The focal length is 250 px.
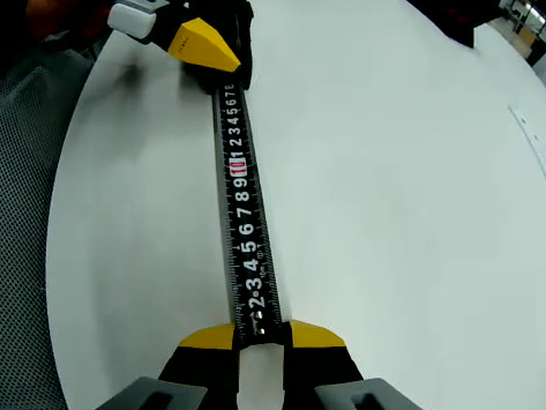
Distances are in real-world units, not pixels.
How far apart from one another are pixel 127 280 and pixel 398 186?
19.4 centimetres

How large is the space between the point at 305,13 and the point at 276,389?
376mm

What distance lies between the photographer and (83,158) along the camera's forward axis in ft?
0.537

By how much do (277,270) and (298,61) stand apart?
18.4 centimetres

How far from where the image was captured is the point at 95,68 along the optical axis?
21.3cm

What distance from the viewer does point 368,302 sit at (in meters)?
0.131

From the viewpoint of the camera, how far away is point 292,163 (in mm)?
161

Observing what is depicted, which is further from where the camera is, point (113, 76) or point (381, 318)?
point (113, 76)

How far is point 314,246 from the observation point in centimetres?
14.3

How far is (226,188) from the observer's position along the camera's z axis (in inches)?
5.25

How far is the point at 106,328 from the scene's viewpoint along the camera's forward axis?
11.8 cm

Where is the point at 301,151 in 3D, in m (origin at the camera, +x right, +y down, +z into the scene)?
(0.020, -0.036, 0.165)

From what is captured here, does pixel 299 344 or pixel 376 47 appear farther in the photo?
pixel 376 47

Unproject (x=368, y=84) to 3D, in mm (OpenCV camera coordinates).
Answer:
(89, -109, 193)

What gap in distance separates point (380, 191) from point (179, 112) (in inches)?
6.46

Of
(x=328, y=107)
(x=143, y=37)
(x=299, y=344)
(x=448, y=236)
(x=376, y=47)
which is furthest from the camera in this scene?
(x=376, y=47)

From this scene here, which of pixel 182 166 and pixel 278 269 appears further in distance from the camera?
pixel 182 166

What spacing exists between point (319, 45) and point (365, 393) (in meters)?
0.272

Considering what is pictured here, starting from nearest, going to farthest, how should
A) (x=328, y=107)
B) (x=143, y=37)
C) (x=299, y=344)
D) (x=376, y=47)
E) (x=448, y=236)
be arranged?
1. (x=299, y=344)
2. (x=143, y=37)
3. (x=448, y=236)
4. (x=328, y=107)
5. (x=376, y=47)

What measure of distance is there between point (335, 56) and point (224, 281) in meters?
0.225

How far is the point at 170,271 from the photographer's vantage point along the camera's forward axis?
13.5 centimetres

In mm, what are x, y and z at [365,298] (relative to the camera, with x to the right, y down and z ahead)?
(56, 56, 132)

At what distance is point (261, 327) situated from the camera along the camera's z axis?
0.104 metres
